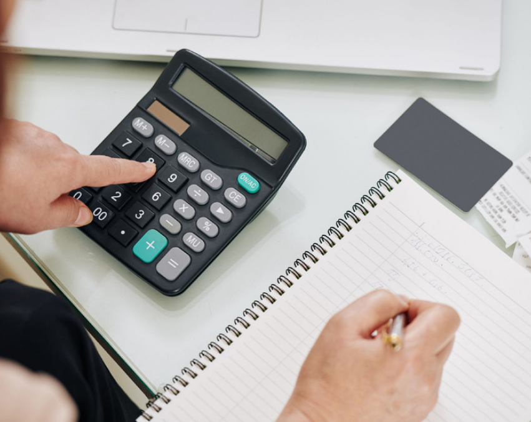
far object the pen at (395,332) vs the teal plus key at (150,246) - the teal plus key
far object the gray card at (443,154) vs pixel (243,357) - the gray card at (443,154)
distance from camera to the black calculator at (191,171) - 543 millimetres
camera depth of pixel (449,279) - 511 millimetres
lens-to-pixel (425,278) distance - 512 millimetres
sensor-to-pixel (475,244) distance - 517 millimetres
